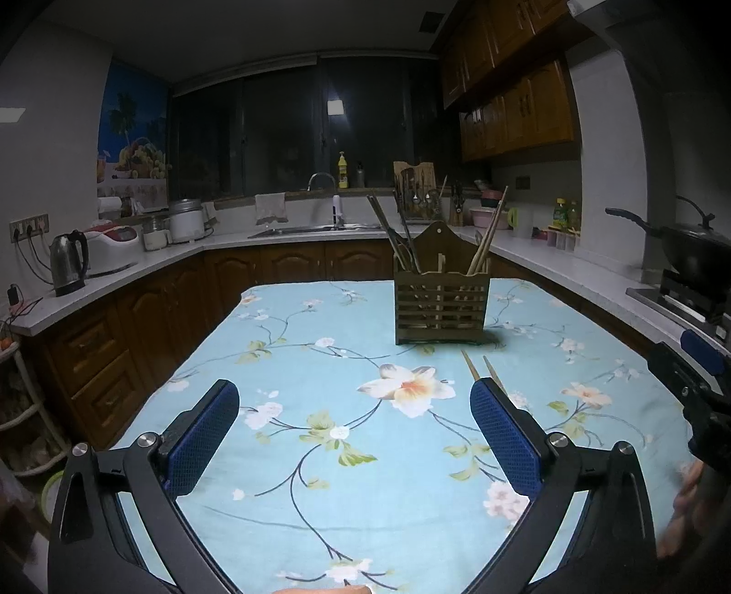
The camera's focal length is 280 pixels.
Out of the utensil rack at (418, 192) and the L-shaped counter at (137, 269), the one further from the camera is the utensil rack.
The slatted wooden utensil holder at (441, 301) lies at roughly 40 centimeters from the camera.
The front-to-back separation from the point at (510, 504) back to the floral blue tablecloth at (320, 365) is 23 centimeters.
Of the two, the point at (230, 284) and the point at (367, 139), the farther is the point at (367, 139).
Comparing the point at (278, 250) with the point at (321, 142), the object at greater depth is the point at (321, 142).
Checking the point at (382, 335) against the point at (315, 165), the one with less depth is the point at (382, 335).
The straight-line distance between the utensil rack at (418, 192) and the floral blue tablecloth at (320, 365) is 156 centimeters.
